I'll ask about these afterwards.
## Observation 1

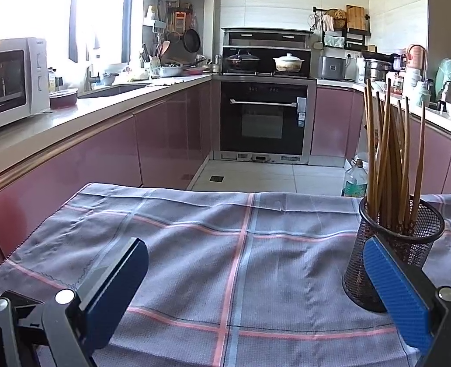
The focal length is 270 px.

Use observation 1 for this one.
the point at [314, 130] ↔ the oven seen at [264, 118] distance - 0.46 m
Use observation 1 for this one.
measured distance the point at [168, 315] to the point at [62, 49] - 1.63 m
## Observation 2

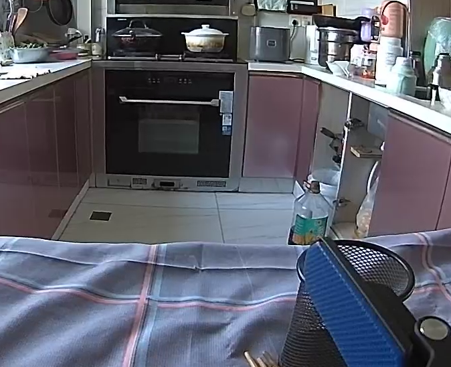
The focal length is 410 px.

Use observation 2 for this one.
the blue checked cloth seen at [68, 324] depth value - 0.32 m
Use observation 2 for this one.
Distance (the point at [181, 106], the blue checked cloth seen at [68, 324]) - 2.09 m
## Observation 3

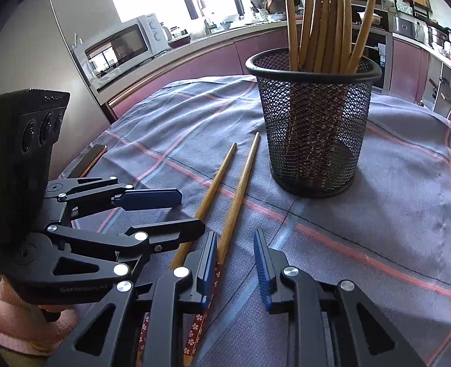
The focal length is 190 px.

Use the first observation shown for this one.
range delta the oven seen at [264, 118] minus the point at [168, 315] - 2.05 m
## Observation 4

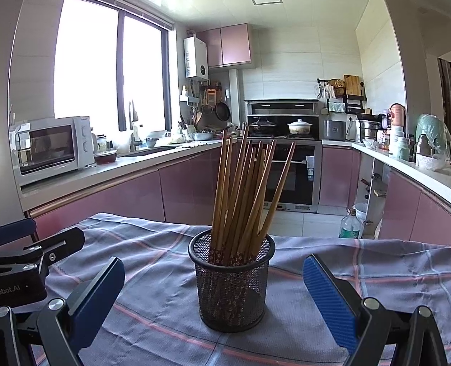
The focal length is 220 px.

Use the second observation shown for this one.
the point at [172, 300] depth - 0.37 m
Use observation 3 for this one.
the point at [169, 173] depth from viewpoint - 0.20 m
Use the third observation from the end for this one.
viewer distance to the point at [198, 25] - 2.50 m
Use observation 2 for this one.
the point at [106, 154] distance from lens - 2.38 m
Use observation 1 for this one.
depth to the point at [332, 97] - 2.07 m
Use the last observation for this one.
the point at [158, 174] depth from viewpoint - 1.12 m
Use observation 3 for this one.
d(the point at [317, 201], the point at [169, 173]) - 0.15 m
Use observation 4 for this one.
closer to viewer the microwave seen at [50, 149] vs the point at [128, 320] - the point at [128, 320]
